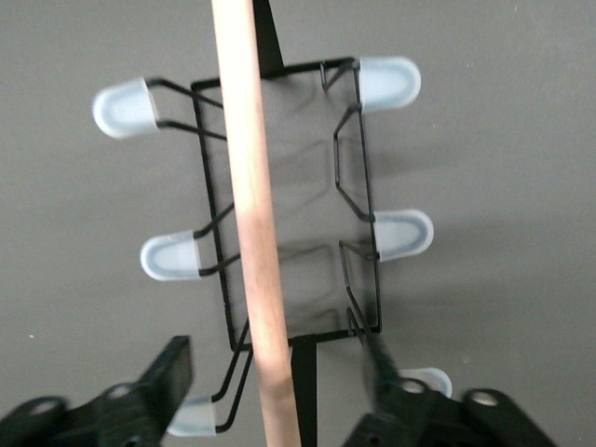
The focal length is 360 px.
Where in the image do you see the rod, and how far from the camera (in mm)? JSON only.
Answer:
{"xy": [257, 185], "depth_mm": 124}

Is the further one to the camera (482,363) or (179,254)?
(482,363)

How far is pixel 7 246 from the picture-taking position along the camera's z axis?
1.039 feet

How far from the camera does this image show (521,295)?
313mm

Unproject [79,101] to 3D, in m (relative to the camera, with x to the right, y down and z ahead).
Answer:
(-0.184, -0.105, 0.298)

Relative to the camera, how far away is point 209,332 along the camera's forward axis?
1.064 ft

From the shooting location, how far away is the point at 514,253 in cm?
30.8

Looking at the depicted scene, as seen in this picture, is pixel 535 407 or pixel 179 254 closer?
pixel 179 254

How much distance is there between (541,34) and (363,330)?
280 mm

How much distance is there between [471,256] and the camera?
0.309 m

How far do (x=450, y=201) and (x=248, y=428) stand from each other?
27.7cm

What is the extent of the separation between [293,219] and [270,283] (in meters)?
0.180

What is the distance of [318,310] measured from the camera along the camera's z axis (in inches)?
12.57

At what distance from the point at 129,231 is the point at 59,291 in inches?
3.48

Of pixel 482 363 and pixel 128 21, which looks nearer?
pixel 128 21

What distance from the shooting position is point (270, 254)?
0.129 meters

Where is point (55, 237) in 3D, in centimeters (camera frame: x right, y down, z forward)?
(-21.6, 0.8, 31.5)

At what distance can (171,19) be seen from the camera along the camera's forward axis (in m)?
0.287
